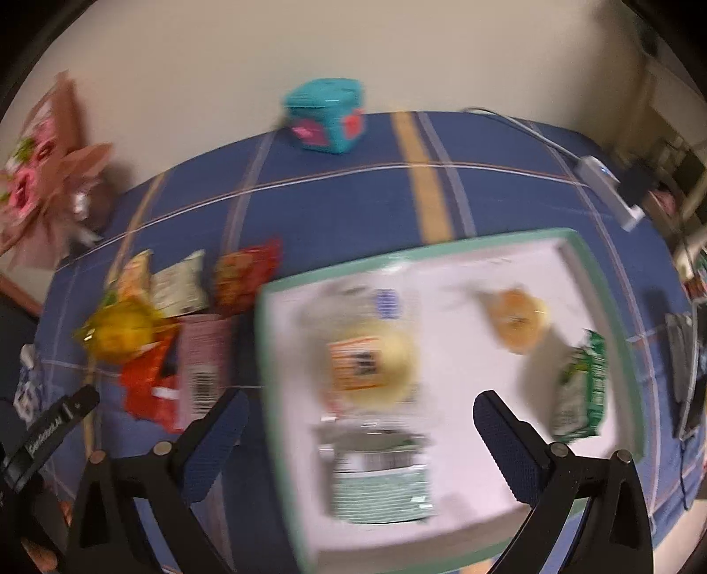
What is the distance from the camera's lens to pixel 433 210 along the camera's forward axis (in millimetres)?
245

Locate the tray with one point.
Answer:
(592, 273)

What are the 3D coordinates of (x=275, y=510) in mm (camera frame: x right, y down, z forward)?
(-64, 154, 161)

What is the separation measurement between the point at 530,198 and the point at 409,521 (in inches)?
12.93

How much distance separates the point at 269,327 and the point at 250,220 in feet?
0.46

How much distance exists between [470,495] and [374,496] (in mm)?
75

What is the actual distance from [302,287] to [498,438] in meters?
0.17

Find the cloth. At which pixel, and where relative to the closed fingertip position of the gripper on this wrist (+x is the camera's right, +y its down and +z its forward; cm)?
(336, 212), offset (-2.2, -13.4, 12.7)

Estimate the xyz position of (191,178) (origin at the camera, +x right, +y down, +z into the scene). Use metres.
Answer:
(-0.261, -0.208, 0.330)

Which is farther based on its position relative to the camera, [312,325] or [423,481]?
[312,325]

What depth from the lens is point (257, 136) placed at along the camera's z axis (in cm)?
34.9

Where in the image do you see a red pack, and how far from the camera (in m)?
(146, 389), 0.179 m

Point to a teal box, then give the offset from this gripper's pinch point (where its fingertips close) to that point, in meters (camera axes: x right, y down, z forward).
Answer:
[326,115], offset (-0.036, -0.254, 0.114)

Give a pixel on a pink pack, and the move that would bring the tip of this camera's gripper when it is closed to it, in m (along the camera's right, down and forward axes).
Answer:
(203, 352), offset (-0.121, -0.004, 0.055)

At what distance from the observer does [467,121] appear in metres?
0.31

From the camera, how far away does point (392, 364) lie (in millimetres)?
155

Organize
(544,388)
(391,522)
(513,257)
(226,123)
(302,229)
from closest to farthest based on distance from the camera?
(391,522) < (544,388) < (513,257) < (302,229) < (226,123)

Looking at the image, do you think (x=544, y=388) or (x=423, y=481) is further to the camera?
(x=544, y=388)

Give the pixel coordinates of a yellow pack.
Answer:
[119,330]

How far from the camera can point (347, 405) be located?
0.525 ft

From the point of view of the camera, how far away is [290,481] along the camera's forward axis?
6.19 inches

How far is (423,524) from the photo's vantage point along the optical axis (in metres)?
0.15

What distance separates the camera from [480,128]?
30.2 centimetres
